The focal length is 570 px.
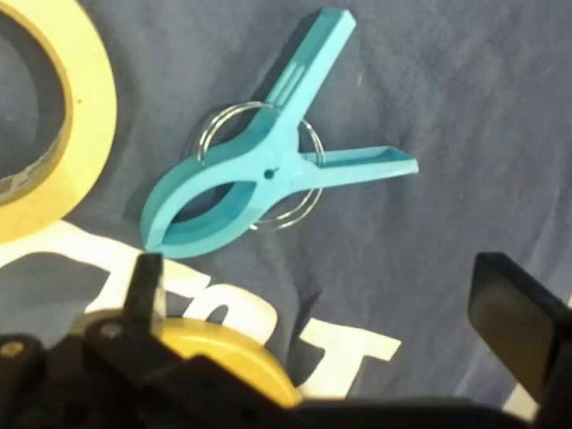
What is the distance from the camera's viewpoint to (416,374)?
1.123ft

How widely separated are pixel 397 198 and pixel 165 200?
0.379ft

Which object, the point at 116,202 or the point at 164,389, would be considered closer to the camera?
the point at 164,389

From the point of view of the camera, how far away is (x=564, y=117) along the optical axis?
30.1cm

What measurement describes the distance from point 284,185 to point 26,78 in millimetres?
114

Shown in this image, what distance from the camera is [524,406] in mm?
381

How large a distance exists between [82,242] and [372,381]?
0.183 meters

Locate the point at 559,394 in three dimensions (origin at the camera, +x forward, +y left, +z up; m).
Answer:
(0.097, -0.042, -0.028)

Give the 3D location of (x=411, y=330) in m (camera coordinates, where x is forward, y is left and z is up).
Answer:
(0.327, -0.067, -0.063)

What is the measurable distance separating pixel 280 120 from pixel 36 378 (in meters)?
0.157

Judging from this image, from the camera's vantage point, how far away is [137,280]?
134 millimetres

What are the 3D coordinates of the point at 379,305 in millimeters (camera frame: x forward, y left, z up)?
(312, -48, -48)

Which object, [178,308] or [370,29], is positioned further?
[178,308]

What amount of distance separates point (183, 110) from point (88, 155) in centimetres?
4.7

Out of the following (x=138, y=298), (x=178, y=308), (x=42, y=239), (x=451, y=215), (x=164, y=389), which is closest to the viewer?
(x=164, y=389)

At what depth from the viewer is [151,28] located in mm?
219

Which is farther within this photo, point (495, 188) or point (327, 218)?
point (495, 188)

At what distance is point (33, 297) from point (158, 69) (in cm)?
11.8

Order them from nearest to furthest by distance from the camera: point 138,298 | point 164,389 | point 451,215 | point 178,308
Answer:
1. point 164,389
2. point 138,298
3. point 178,308
4. point 451,215

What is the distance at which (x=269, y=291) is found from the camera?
0.286 meters

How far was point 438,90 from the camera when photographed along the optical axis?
0.273 meters

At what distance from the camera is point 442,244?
1.014ft

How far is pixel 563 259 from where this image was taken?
339mm
